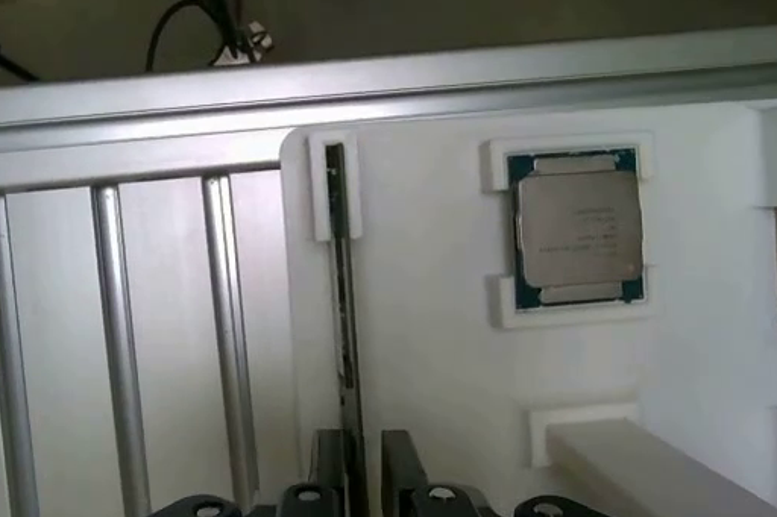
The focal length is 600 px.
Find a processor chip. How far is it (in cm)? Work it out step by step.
Position in the image: (578, 229)
Endpoints: (572, 153), (581, 302)
Span in the image = √((581 − 572)² + (302 − 153)²) = 149 px
Physical span ≈ 5.1 cm
Distance = focal length × physical span ÷ span in the image = 600 × 5.1 ÷ 149 = 20.5 cm
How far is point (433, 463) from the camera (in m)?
0.211
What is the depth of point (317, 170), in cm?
18.6
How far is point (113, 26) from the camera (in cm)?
105.2
